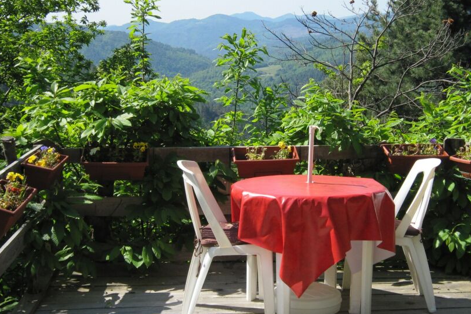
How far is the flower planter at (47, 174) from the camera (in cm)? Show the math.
Endpoints: (22, 164), (64, 164)
Actual size ≈ 24.7 cm
Size in the image = 64 − 22 = 42 px
Focal length ≈ 550 px
Depth = focal length × actual size / size in the image = 550 × 24.7 / 42 = 323.5 cm
